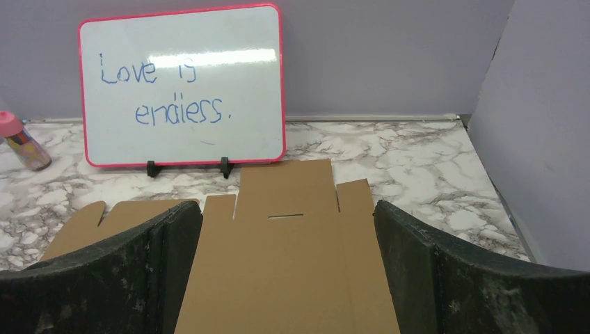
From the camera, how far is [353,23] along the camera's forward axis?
1.928ft

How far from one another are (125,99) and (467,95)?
0.730 meters

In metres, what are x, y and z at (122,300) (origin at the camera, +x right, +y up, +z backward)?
(-0.049, -0.037, -0.083)

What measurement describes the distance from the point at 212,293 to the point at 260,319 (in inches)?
3.16

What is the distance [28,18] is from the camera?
2.089 ft

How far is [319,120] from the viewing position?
71.4 centimetres

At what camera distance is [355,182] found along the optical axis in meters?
0.539

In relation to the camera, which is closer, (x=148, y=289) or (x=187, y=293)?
(x=148, y=289)

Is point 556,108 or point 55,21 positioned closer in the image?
point 556,108

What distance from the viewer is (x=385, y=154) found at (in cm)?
61.5

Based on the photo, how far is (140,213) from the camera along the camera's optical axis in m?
0.547

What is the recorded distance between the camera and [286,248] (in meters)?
0.474

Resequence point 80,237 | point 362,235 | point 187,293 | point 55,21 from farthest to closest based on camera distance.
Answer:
point 55,21, point 80,237, point 362,235, point 187,293

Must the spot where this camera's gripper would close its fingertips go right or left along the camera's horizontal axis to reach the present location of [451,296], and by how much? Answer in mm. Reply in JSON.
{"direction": "right", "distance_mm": 44}

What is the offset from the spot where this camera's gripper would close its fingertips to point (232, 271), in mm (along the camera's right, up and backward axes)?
(-92, -135, -303)

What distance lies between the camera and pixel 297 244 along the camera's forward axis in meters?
0.478

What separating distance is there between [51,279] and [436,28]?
677 millimetres

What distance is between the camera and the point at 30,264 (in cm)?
48.6

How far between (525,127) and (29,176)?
0.978 m

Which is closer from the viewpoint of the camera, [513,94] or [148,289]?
[148,289]

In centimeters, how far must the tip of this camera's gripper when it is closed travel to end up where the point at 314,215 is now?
37.3

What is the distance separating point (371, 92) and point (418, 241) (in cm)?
63.9

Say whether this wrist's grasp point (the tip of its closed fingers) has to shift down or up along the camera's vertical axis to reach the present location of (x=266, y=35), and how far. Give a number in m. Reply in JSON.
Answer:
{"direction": "up", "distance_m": 0.269}

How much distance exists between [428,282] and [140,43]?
2.210 ft

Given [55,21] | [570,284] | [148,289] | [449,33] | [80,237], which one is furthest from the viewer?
[55,21]

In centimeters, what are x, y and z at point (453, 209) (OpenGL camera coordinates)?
(26.4, -6.8, -50.6)

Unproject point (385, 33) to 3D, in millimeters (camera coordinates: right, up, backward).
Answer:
(175, 269, -596)
